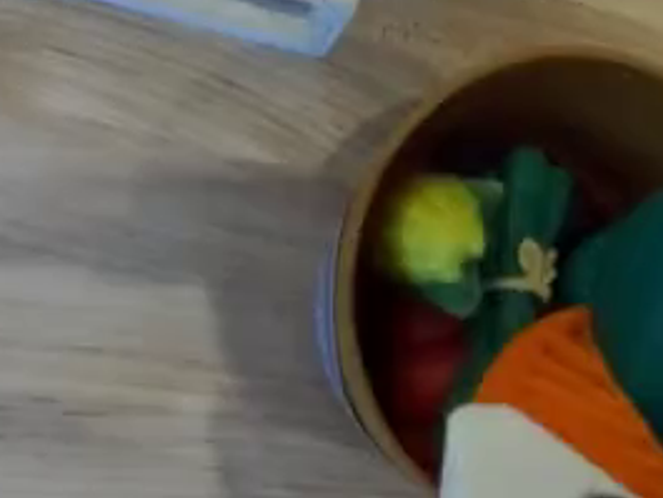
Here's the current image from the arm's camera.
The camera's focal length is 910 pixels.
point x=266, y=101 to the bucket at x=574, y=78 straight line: 116 mm
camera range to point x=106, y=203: 312 mm
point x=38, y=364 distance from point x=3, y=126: 78 mm
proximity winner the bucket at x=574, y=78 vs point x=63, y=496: The bucket at x=574, y=78
